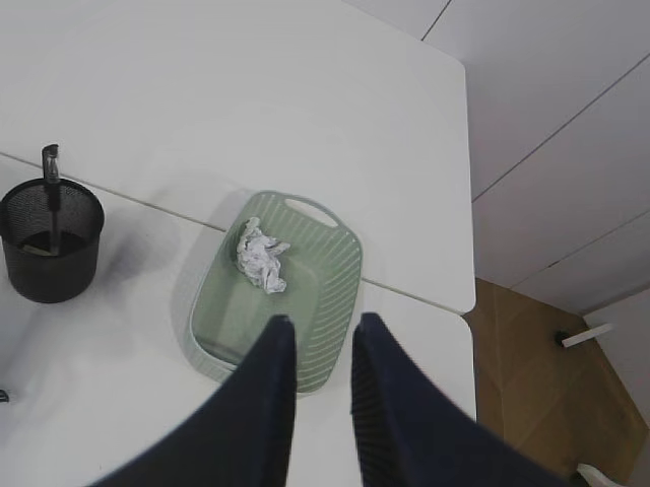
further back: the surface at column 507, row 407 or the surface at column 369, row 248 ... The surface at column 507, row 407.
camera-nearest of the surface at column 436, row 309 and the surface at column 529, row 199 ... The surface at column 436, row 309.
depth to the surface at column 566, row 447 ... 1.51 metres.
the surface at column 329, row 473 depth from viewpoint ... 0.52 metres.
